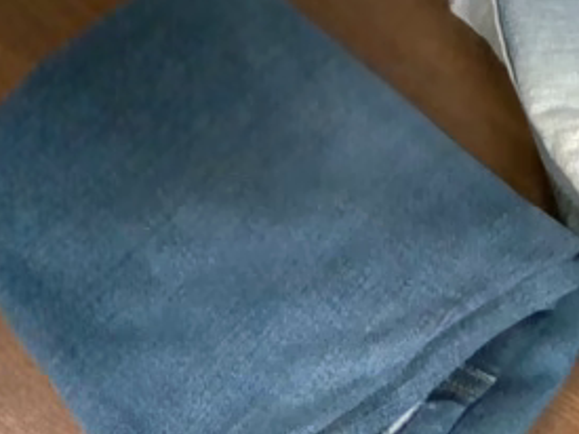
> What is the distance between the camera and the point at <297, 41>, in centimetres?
29.2
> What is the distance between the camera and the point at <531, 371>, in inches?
10.3
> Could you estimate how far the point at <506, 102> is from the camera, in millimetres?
336
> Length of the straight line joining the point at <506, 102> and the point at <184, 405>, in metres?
0.212
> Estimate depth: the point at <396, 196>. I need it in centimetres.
25.3
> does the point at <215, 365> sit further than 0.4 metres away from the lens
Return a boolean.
false
